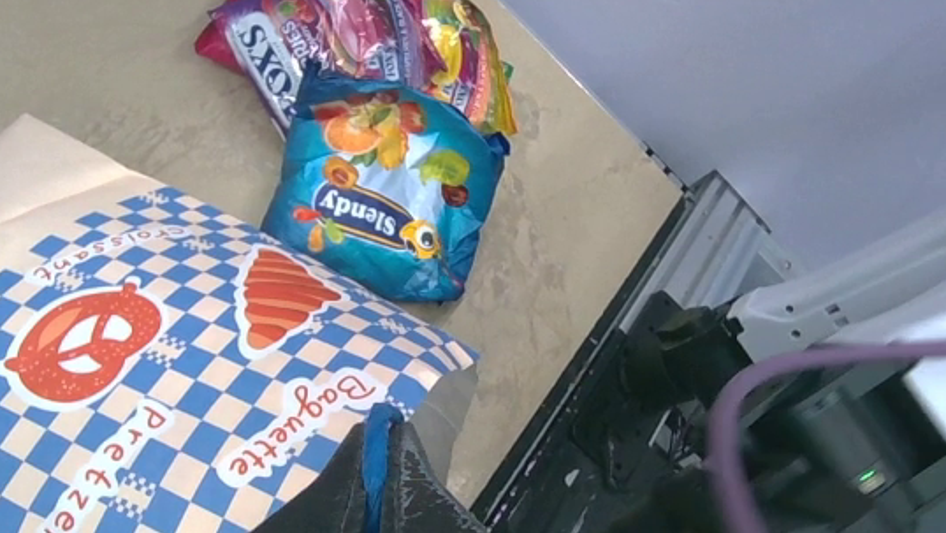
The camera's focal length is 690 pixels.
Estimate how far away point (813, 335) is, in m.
0.464
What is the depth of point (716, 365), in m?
0.522
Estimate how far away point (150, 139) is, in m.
0.527
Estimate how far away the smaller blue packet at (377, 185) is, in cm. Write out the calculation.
Real size ≈ 17.3 cm
Endpoints: (284, 157), (484, 219)
Size in the image = √((484 - 284)² + (219 - 157)²) = 209 px
Depth = focal length · real size / size in the image = 690 · 17.3 / 209 = 57.1 cm
